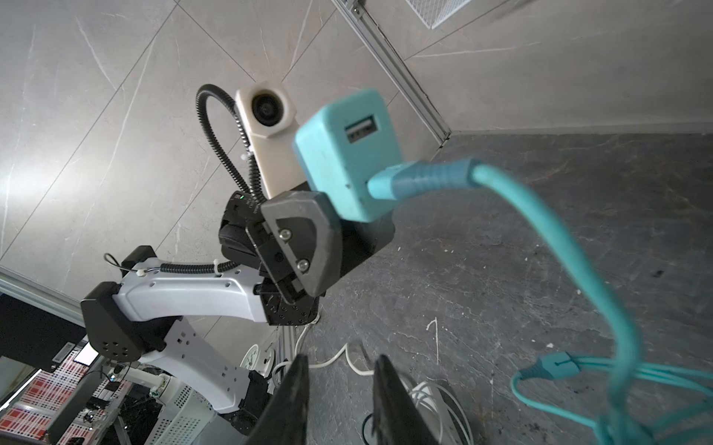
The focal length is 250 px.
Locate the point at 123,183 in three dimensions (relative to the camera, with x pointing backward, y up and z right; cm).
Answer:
(-62.4, 9.1, -54.3)

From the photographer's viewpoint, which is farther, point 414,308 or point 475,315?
point 414,308

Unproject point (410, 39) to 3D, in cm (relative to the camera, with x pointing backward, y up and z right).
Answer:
(-59.0, 40.7, 16.4)

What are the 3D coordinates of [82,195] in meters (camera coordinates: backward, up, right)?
(-0.610, 0.062, -0.632)

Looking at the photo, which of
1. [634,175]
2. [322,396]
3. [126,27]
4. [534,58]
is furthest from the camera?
[126,27]

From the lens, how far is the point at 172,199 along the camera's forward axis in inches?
26.08

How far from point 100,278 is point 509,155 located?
1040 millimetres

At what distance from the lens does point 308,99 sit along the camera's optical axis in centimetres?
67.3

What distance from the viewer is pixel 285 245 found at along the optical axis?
16.0 centimetres

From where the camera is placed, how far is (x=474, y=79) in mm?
536

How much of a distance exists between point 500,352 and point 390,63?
672 mm

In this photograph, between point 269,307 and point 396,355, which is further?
point 396,355

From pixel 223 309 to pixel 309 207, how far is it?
255 mm

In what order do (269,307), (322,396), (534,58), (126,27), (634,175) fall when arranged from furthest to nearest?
1. (126,27)
2. (322,396)
3. (534,58)
4. (634,175)
5. (269,307)

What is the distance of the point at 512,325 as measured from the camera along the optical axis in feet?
1.070

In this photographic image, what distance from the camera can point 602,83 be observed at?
363mm

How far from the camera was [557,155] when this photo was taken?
0.418m

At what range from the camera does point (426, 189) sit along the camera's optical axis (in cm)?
6.4

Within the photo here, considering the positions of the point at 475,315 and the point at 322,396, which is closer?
the point at 475,315

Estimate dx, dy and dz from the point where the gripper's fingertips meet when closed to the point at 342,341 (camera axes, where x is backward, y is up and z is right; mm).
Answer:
(-465, -200, 6)

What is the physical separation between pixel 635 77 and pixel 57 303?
1.230 m

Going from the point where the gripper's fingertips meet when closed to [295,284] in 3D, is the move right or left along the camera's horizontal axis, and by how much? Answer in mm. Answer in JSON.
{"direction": "left", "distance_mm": 32}

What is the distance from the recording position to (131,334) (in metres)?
0.319

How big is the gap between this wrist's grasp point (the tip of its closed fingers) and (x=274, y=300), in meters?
0.207

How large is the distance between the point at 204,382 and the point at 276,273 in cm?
36.6

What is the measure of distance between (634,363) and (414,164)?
7.0cm

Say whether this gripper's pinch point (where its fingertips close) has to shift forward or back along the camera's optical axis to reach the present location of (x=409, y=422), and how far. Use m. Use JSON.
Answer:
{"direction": "back", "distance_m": 0.030}
